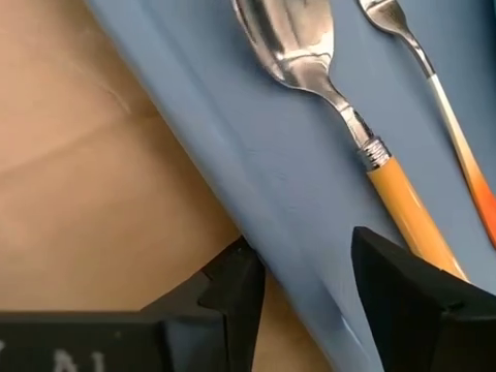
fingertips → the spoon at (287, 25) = 7.8 cm
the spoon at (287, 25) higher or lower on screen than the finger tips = higher
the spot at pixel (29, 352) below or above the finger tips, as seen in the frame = below
